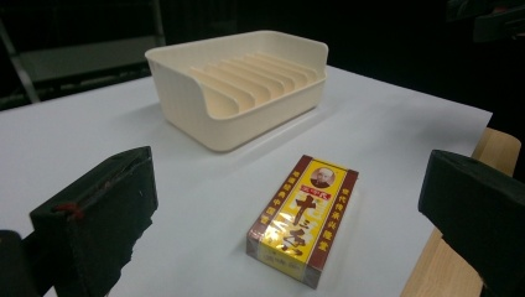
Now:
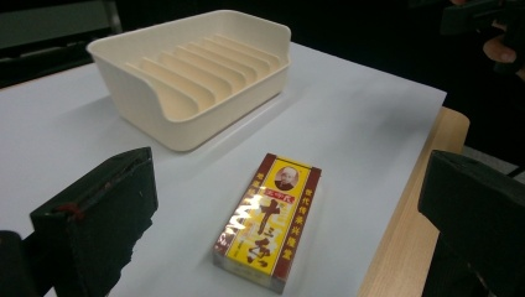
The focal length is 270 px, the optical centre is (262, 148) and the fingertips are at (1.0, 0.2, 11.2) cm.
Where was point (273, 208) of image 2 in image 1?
[309, 203]
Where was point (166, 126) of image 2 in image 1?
[208, 125]
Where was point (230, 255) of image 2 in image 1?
[265, 242]
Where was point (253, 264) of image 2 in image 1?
[287, 252]
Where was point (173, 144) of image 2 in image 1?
[213, 143]
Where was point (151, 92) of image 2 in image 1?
[198, 88]
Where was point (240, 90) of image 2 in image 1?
[279, 97]
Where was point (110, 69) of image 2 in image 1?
[163, 74]
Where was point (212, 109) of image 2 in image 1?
[251, 111]
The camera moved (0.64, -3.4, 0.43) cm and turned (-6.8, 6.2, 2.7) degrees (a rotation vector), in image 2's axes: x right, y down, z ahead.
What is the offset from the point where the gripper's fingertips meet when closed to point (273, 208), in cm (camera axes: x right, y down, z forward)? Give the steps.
In image 1: (309, 203)
Lens distortion: small
Without the rotation = (309, 203) rotated by (6.8, -6.2, -2.7) degrees = (281, 168)
Parallax in y = 168 − 208 = -40 px
Pixels from centre = 168 − 148 = 20 px
Depth = (focal length × move down − pixels from centre × move ahead) ÷ parallax = (270 × (-3.4) − 20 × 0.43) ÷ (-40) = (-918 − 8.6) ÷ (-40) = -926.6 ÷ (-40) = 23.2 cm
Right of the camera = (x − centre x) × depth ÷ focal length = (273 − 262) × 23.2 ÷ 270 = 0.9 cm
Down from the camera = (y − centre y) × depth ÷ focal length = (208 − 148) × 23.2 ÷ 270 = 5.2 cm
From the fingertips = (right, down, depth) − fingertips = (0.9, 5.2, 23.2) − (1.0, 0.2, 11.2) = (-0.1, 5.0, 12.0) cm
Would closing now pinch that exact spot? no
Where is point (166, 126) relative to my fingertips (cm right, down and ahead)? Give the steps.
In image 1: (208, 125)
Lens distortion: small
Without the rotation = (208, 125) rotated by (6.8, -6.2, -2.7) degrees = (174, 94)
Parallax in y = 94 − 126 = -32 px
Pixels from centre = 94 − 148 = -54 px
Depth = (focal length × move down − pixels from centre × move ahead) ÷ parallax = (270 × (-3.4) − (-54) × 0.43) ÷ (-32) = (-918 − (-23.22)) ÷ (-32) = -894.78 ÷ (-32) = 28.0 cm
Right of the camera = (x − centre x) × depth ÷ focal length = (166 − 262) × 28.0 ÷ 270 = -10.0 cm
Down from the camera = (y − centre y) × depth ÷ focal length = (126 − 148) × 28.0 ÷ 270 = -2.3 cm
From the fingertips = (right, down, depth) − fingertips = (-10.0, -2.3, 28.0) − (1.0, 0.2, 11.2) = (-11.0, -2.5, 16.8) cm
Would closing now pinch that exact spot? no
